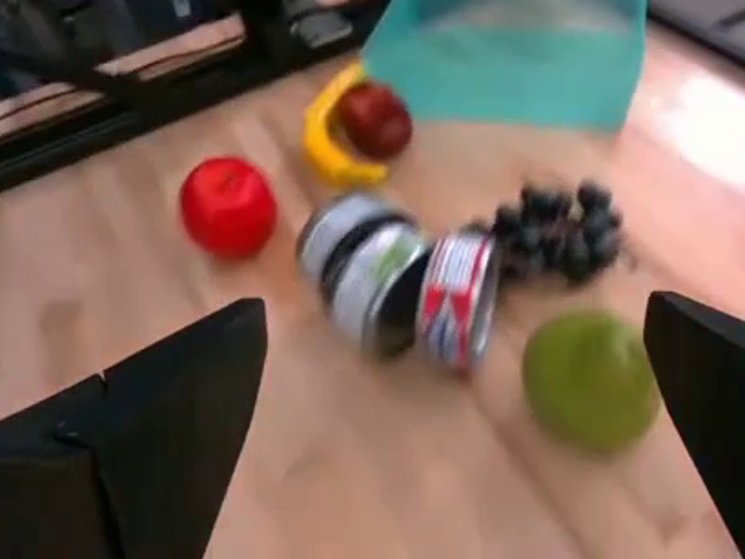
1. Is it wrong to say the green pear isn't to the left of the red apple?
No.
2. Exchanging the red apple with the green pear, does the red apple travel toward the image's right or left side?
Right.
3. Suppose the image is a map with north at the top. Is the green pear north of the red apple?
No.
